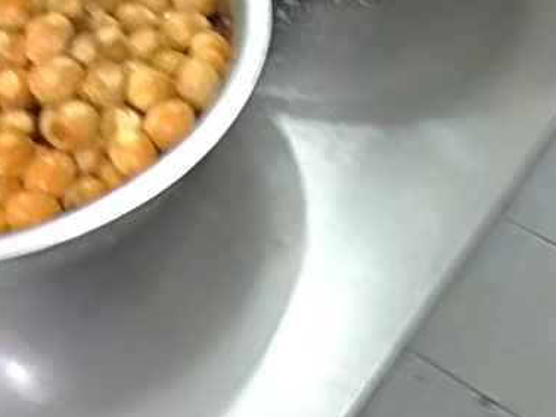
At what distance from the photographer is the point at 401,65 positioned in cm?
102.9

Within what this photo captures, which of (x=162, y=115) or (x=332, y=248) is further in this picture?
(x=332, y=248)

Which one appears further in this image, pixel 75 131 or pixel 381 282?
pixel 381 282

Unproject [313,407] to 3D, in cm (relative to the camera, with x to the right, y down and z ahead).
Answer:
(2.9, 16.6, 71.2)

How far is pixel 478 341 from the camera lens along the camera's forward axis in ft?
5.63

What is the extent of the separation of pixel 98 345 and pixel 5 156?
0.625 ft

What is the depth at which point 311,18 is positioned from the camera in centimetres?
102.9

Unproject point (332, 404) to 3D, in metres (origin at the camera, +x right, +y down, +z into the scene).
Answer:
(0.045, 0.164, 0.715)

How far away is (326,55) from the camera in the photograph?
101.5 cm

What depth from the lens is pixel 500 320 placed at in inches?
68.38

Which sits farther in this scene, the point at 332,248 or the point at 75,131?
the point at 332,248

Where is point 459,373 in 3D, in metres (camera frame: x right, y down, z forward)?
(0.352, 0.322, 1.687)

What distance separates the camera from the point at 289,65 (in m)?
0.99

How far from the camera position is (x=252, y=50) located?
0.75 metres

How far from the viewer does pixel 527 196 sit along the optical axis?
2.02 meters

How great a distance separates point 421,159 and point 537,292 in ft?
3.12

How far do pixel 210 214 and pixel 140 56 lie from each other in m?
0.17

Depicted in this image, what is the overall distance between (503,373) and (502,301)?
5.87 inches

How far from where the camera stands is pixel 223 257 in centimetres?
79.5

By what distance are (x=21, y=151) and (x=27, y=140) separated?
24 mm

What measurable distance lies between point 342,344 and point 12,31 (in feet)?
1.34
